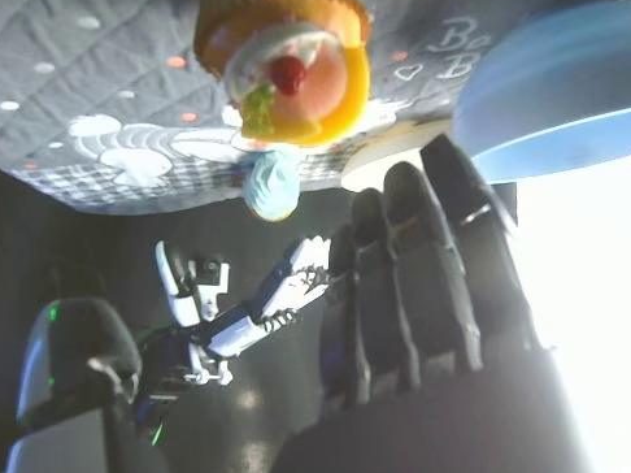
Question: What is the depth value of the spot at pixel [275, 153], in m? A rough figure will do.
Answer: 0.37 meters

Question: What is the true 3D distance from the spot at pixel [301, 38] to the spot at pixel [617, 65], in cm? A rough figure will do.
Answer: 13 centimeters

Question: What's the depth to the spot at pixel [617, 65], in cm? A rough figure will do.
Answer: 16 centimeters

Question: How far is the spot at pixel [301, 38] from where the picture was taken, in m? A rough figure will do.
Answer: 0.14 meters

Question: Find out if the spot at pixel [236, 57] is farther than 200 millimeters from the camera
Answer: No

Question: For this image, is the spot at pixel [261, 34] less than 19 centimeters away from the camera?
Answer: Yes

